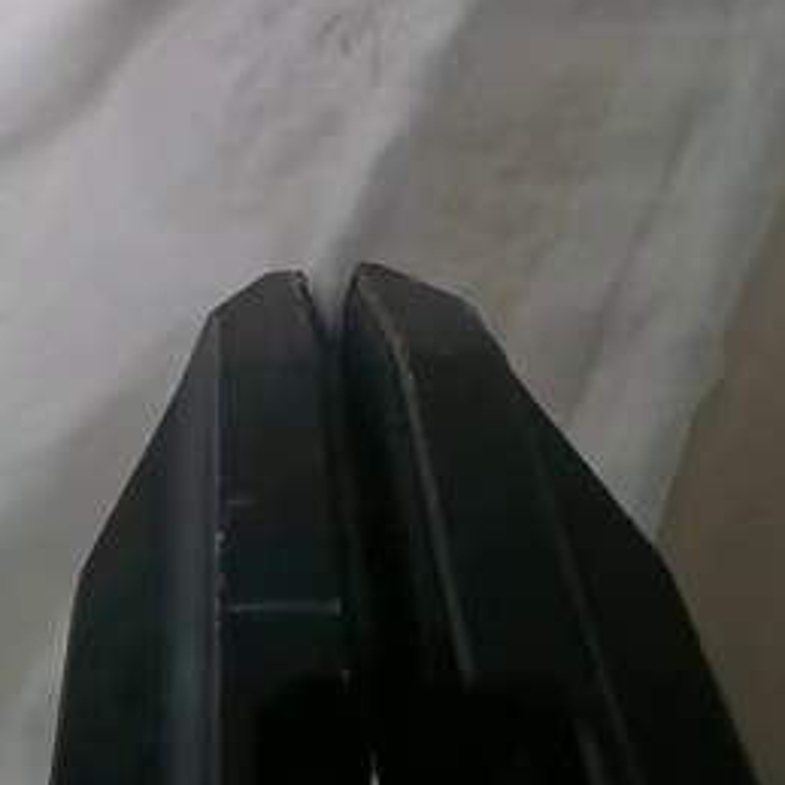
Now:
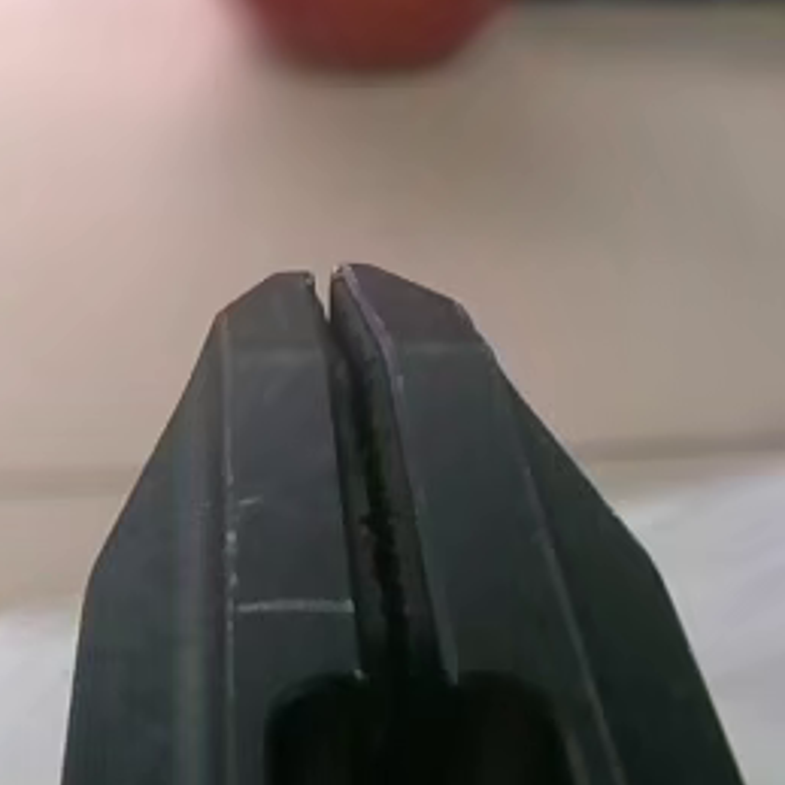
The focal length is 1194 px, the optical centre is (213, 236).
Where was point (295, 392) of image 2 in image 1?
on the gripper
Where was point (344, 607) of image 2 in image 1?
on the gripper
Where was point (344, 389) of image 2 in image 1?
on the gripper
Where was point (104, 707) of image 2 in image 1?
on the gripper
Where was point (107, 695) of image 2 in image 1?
on the gripper
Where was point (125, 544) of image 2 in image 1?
on the gripper
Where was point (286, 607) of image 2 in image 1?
on the gripper
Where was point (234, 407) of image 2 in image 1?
on the gripper
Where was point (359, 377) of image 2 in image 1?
on the gripper
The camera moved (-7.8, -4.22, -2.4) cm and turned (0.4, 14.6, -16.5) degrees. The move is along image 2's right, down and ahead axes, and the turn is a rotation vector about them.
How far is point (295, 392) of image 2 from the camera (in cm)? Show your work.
Match in image 1: it moves with the camera, so can't triangulate
Estimated depth ≈ 7.7 cm
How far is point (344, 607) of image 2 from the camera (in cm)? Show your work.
Match in image 1: it moves with the camera, so can't triangulate
Estimated depth ≈ 6.2 cm
